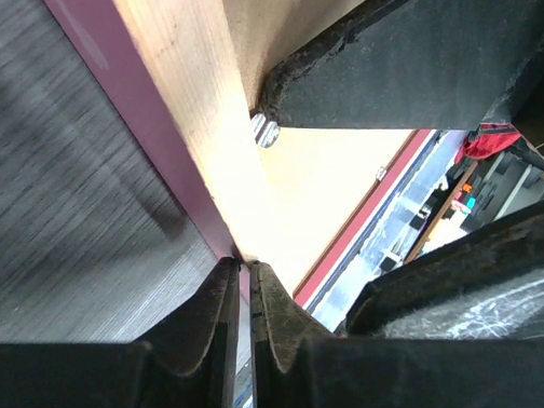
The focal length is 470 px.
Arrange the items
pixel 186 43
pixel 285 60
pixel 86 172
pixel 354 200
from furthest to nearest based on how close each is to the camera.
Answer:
pixel 354 200, pixel 285 60, pixel 86 172, pixel 186 43

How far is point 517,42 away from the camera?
11.7cm

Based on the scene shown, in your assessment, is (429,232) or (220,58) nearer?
(220,58)

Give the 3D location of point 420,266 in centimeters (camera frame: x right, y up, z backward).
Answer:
(2.0, -0.9, -6.5)

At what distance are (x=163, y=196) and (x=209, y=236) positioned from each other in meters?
0.026

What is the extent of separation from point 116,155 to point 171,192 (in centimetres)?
2.7

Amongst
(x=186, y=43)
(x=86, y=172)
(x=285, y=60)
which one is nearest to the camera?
(x=186, y=43)

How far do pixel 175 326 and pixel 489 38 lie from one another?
9.8cm

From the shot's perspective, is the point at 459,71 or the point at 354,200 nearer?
the point at 459,71

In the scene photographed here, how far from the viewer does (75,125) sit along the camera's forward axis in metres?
0.080

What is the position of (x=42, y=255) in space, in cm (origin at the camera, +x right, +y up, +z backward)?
(-4.6, -1.0, -9.1)

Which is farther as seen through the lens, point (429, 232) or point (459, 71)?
point (429, 232)

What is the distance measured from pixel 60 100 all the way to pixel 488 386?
7.2 centimetres

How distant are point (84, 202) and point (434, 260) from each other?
68 millimetres

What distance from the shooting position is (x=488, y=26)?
0.111 m

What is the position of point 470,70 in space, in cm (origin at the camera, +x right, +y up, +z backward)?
(5.0, 3.3, -12.0)

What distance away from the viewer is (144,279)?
135 millimetres

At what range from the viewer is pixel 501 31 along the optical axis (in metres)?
0.113

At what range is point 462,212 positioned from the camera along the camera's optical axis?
3.301 m

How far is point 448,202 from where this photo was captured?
123.64 inches

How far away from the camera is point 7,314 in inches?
3.63

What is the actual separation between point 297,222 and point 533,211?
154 millimetres

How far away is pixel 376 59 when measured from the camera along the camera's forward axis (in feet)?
0.359
